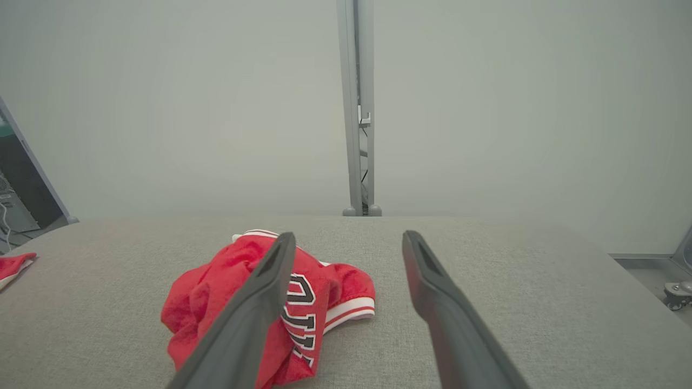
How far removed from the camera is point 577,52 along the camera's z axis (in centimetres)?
55.6

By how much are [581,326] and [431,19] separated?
61.4 centimetres

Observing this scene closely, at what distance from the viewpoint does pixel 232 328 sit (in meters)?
0.07

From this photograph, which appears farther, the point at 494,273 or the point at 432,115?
the point at 432,115

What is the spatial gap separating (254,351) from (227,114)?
744 millimetres

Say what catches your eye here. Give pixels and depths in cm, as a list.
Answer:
- garment (217, 296): 18.7 cm

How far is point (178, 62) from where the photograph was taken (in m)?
0.63

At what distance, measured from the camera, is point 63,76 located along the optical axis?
0.66 meters

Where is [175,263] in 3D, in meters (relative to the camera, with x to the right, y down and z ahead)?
(-0.247, 0.069, 0.386)

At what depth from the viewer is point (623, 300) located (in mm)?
297

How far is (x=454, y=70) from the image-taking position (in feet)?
1.98

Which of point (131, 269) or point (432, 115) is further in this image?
point (432, 115)

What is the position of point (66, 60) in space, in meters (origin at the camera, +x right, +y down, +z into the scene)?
(-0.709, -0.396, 0.636)

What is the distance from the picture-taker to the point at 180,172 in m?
0.78

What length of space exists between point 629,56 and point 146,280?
1011mm

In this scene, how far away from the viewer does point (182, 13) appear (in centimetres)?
58.2

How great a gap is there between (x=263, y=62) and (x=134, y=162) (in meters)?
0.49

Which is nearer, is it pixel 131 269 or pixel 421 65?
pixel 131 269
